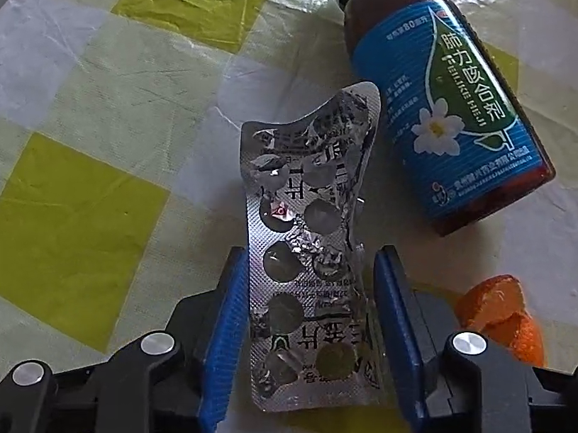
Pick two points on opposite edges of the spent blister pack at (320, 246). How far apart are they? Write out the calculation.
True size ≈ 3.3 cm
Edges: (247, 248), (362, 246)
Size in the image = √((362 − 247)² + (248 − 246)²) = 115 px
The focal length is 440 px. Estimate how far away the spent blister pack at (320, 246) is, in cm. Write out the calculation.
Distance = focal length × true size ÷ size in the image = 440 × 3.3 ÷ 115 = 12.6 cm
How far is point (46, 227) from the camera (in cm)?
12.1
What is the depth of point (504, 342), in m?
0.10
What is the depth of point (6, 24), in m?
0.14
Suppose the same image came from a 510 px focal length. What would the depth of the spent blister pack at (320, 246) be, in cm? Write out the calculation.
Distance = focal length × true size ÷ size in the image = 510 × 3.3 ÷ 115 = 14.6 cm
